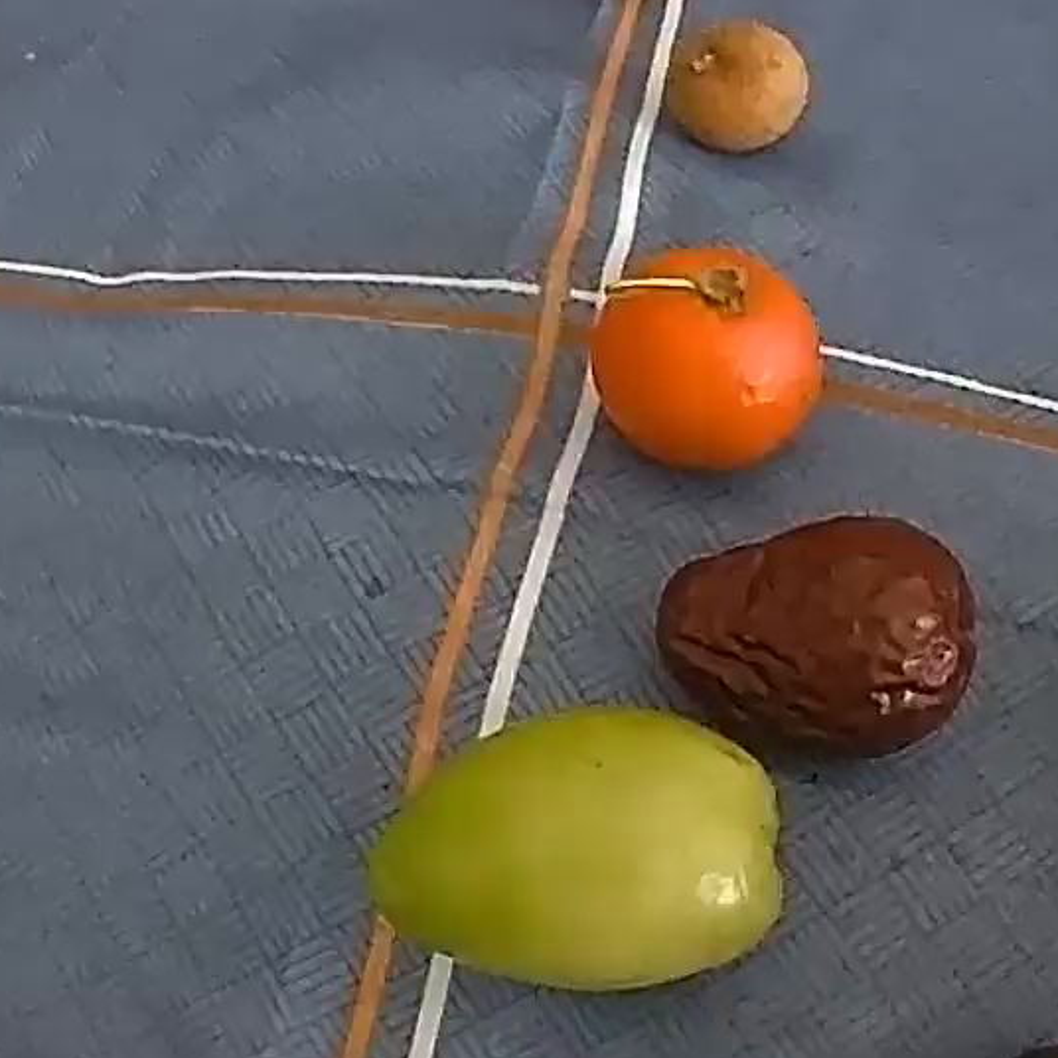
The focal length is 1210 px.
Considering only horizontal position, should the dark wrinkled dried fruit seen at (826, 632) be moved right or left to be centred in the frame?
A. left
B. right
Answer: A.
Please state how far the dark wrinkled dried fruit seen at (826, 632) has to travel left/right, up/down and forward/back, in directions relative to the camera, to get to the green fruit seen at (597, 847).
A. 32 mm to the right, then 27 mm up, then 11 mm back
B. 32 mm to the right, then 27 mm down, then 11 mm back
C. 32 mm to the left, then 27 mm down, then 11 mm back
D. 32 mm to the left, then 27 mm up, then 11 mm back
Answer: C.
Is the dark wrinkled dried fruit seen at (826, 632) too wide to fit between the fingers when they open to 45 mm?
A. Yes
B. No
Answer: B.
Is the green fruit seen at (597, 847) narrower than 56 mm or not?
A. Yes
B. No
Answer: A.
